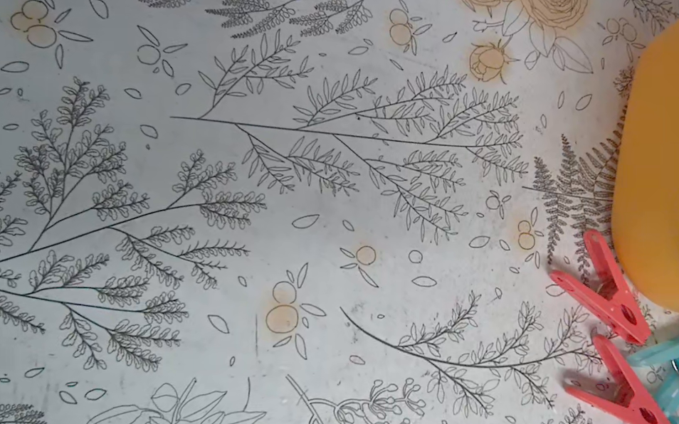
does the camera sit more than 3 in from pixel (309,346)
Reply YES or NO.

YES

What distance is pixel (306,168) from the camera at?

8.2 in

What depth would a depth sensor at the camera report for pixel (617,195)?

8.4 in

